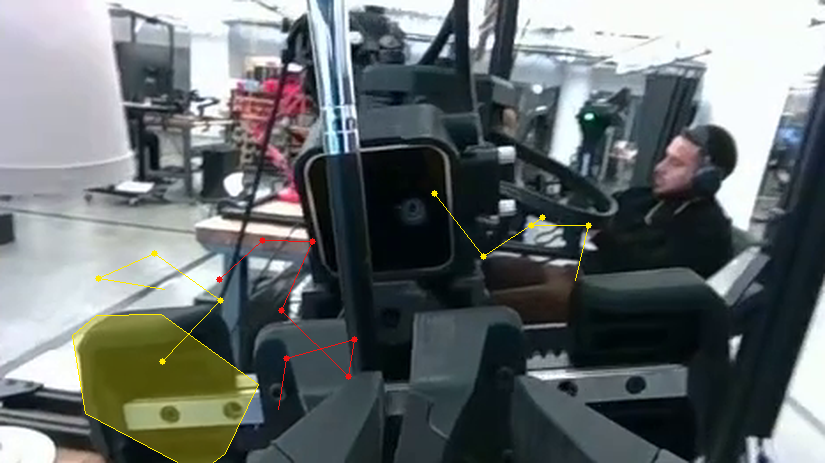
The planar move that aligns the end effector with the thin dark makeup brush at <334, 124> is 2.5 cm left and 5.0 cm up.
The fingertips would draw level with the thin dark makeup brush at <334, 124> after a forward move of 3.2 cm.
